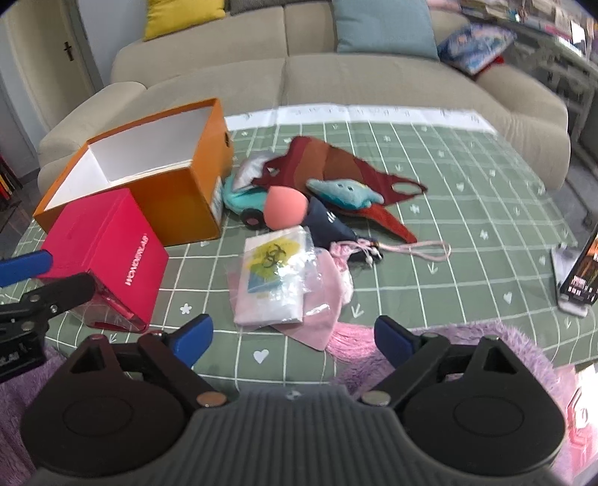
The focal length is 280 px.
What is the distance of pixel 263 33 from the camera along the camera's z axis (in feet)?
3.09

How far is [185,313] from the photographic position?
0.29 metres

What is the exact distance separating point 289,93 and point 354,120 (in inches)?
10.07

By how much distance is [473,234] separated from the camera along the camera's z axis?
12.22 inches

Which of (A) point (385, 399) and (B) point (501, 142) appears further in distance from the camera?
(B) point (501, 142)

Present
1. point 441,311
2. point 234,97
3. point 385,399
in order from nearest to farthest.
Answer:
point 385,399 < point 441,311 < point 234,97

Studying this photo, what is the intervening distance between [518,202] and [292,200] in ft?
1.19

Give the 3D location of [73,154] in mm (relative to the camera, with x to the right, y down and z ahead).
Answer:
(-794, -350, 725)

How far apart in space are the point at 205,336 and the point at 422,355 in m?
0.10

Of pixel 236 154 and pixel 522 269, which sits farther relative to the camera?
pixel 236 154

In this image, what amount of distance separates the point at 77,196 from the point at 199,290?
12.71 inches

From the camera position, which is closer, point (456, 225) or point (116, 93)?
point (456, 225)

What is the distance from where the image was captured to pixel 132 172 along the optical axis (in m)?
0.47

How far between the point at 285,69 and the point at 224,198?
2.358 feet

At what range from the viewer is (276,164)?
0.36 m

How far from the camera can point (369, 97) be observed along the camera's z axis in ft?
1.96

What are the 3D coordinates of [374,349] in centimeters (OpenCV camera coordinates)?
(7.2, 8.8, 23.7)

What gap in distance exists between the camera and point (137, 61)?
991 millimetres

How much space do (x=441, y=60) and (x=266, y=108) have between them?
2.725 feet

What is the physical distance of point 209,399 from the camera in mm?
60

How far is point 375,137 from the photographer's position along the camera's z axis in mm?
466

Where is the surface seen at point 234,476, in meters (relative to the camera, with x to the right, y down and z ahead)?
(-0.011, 0.040, 0.037)

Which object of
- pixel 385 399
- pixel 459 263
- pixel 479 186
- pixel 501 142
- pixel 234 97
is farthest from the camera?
pixel 234 97
